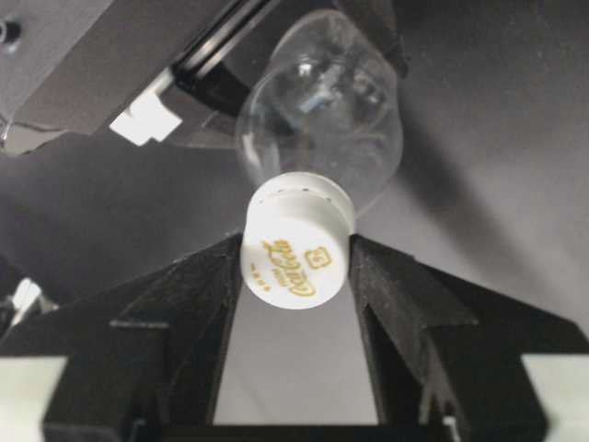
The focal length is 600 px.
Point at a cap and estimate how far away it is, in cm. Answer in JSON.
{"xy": [296, 254], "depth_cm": 15.4}
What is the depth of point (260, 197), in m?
0.164
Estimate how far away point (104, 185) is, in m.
0.395
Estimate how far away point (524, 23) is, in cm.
29.6
